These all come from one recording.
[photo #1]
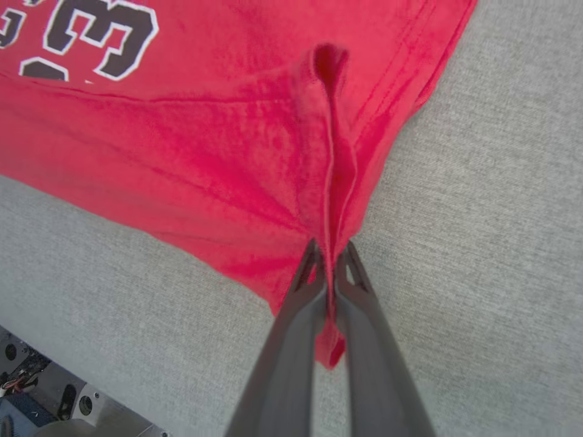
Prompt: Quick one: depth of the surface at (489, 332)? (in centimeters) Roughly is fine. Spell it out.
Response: Twelve centimetres

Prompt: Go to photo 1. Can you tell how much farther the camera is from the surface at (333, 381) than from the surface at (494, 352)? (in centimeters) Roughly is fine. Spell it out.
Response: Two centimetres

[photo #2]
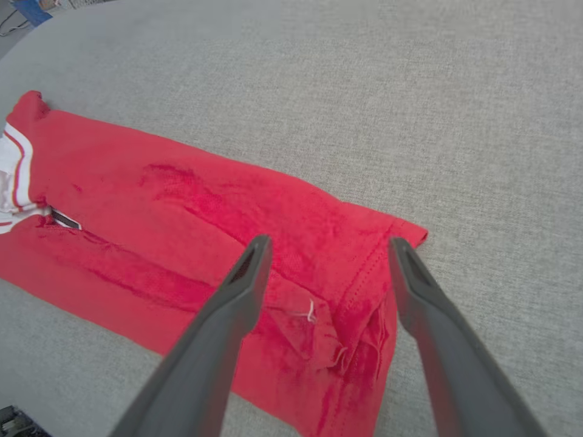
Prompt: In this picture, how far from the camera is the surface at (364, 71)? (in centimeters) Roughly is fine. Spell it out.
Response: Twenty-three centimetres

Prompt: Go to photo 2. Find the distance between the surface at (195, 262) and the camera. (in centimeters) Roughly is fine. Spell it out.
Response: Nineteen centimetres

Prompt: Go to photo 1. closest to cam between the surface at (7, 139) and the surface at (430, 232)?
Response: The surface at (430, 232)

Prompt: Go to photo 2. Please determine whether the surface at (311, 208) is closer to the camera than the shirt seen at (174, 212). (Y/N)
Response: Y

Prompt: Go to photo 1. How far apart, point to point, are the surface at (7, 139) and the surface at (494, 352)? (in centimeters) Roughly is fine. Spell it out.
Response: Twenty-eight centimetres

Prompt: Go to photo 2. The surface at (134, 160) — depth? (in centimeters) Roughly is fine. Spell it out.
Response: Twenty-four centimetres

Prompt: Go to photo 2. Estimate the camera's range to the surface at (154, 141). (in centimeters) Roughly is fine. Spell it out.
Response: Twenty-five centimetres

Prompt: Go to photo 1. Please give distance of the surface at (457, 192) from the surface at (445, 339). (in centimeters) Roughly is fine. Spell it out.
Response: Seven centimetres

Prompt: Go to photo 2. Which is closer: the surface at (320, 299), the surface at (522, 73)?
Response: The surface at (320, 299)

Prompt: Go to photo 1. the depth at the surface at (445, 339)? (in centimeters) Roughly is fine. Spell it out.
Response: Thirteen centimetres

